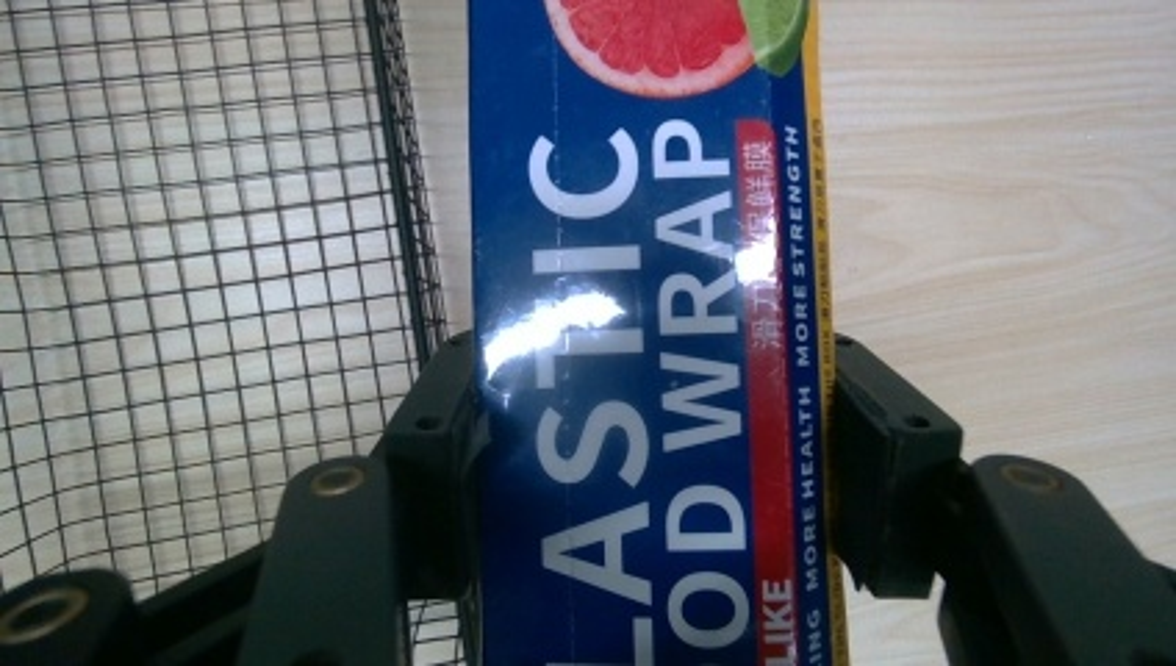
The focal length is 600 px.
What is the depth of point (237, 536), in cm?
23.0
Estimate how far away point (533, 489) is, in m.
0.08
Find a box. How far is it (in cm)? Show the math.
Position in the image: (655, 334)
Opposite edges: (478, 336), (830, 328)
Apparent size = √((830 − 478)² + (336 − 328)²) = 352 px
Physical size ≈ 4.7 cm
Depth = focal length × physical size ÷ apparent size = 600 × 4.7 ÷ 352 = 8.0 cm
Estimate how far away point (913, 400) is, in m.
0.08
